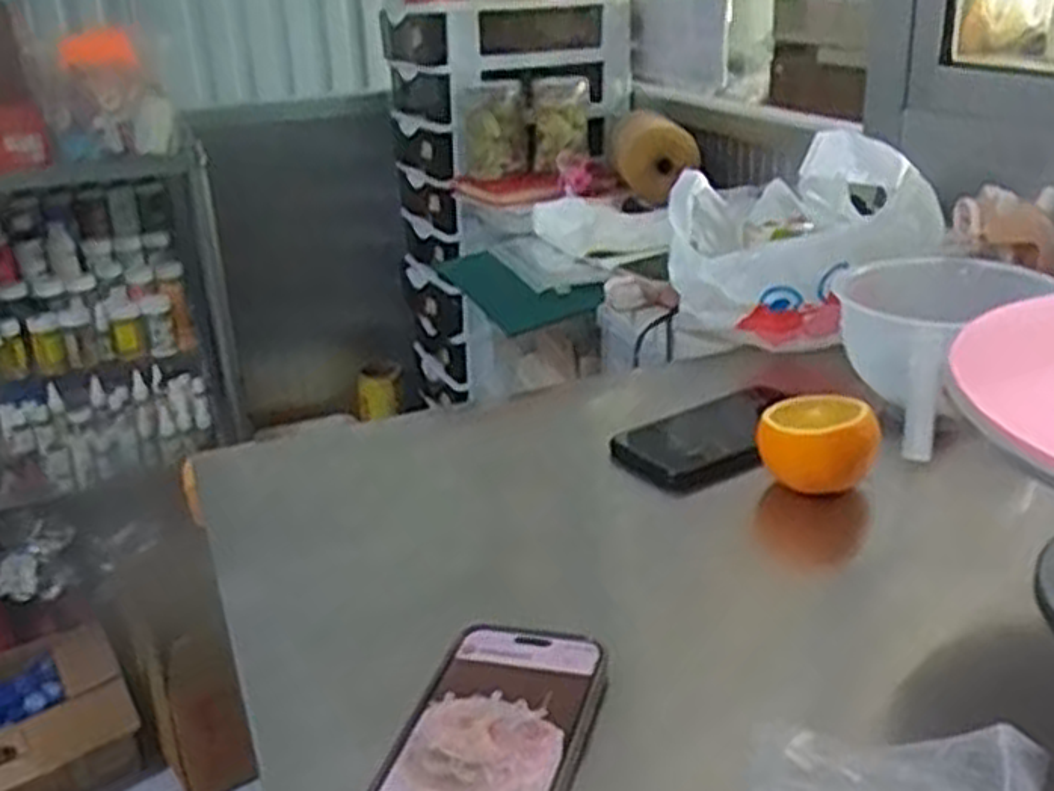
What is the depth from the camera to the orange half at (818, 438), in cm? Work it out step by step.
Edges: (755, 439), (881, 439)
Actual size across the view ≈ 8.1 cm
Apparent size = 881 - 755 = 126 px
Focal length ≈ 1050 px
Distance = focal length * actual size / apparent size = 1050 * 8.1 / 126 = 67.5 cm
